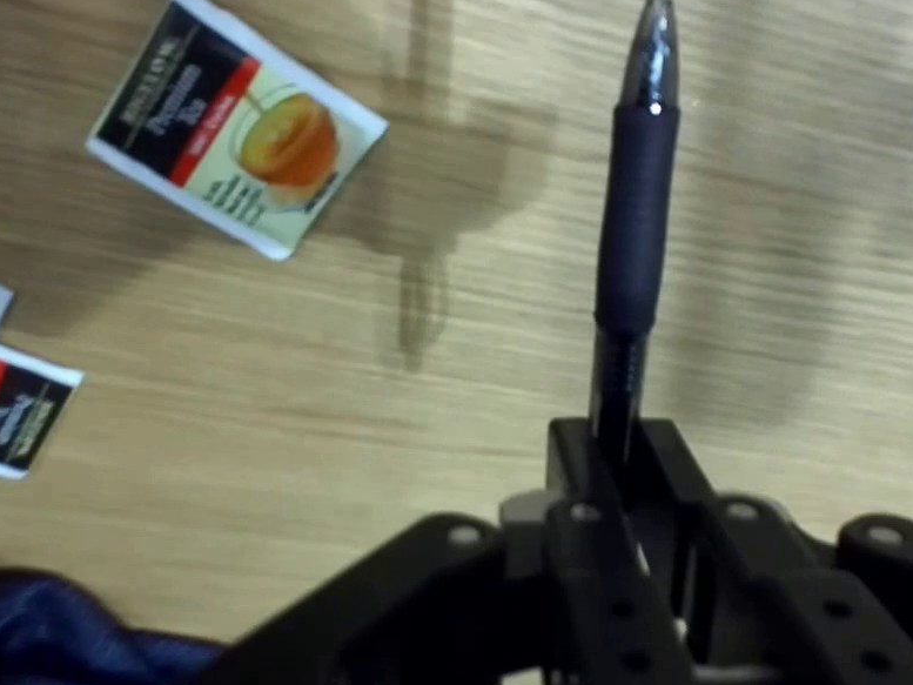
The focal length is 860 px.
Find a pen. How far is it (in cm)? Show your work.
Location: (638, 214)
Endpoints: (602, 222), (666, 229)
Apparent span = √((666 - 602)² + (229 - 222)²) = 64 px
Actual span ≈ 1.1 cm
Depth = focal length · actual span / apparent span = 860 · 1.1 / 64 = 14.8 cm
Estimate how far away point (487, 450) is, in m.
0.334
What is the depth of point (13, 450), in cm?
31.2
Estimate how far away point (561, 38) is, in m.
0.237
